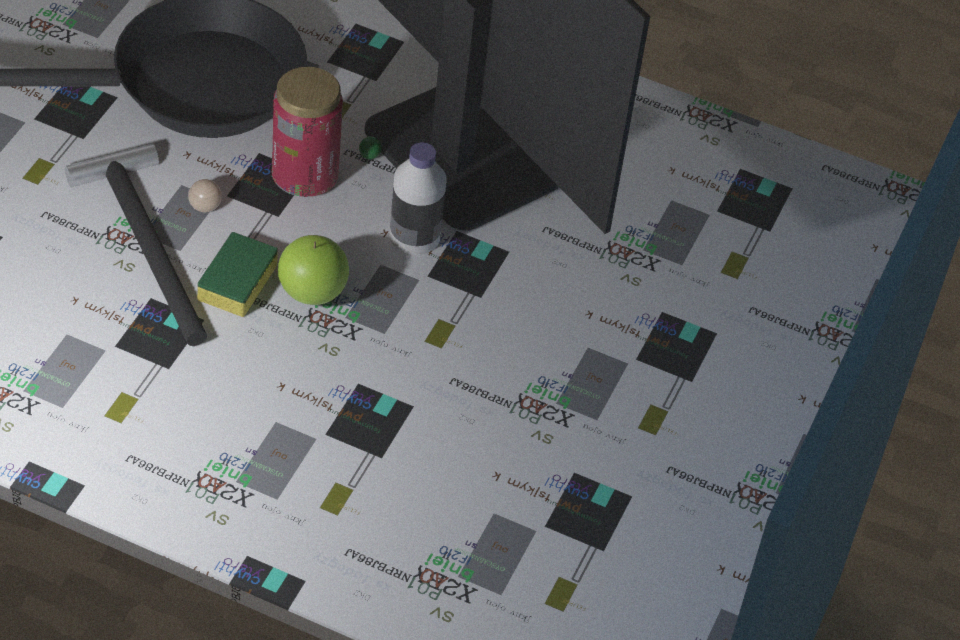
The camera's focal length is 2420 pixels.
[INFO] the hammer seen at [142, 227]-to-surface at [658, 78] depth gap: 5 feet
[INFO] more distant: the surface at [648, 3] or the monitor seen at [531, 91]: the surface at [648, 3]
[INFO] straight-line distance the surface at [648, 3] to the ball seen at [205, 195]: 6 feet
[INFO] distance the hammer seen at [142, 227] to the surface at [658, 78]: 6 feet
